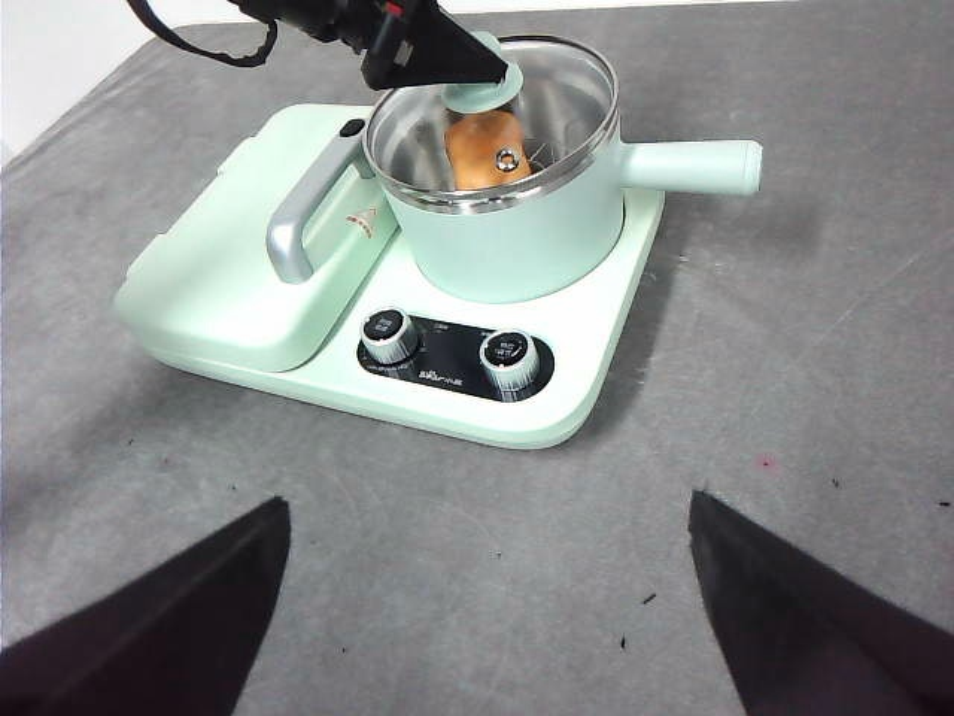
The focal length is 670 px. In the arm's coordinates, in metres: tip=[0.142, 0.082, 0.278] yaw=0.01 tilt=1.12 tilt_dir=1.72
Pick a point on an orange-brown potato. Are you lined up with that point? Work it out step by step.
Orange-brown potato: at (485, 149)
Spot straight below the gripper: below the picture
Gap right in the picture ≈ -0.033 m
Gap up in the picture ≈ 0.304 m
Picture right, in the arm's axes = (cos(yaw), sin(yaw)) = (cos(0.01), sin(0.01)) = (1.000, 0.010)
Picture up, in the arm's axes = (-sin(yaw), cos(yaw)) = (-0.010, 1.000)
Move = gap right · picture right + gap up · picture up = -0.033 · (1.000, 0.010) + 0.304 · (-0.010, 1.000) = (-0.036, 0.304) m
New position = tip + move = (0.142, 0.082) + (-0.036, 0.304) = (0.106, 0.386) m
Distance to move = √((-0.036)² + 0.304²) = 0.306 m
Lined up (within 0.02 m)? 0.306 ≥ 0.02, so no
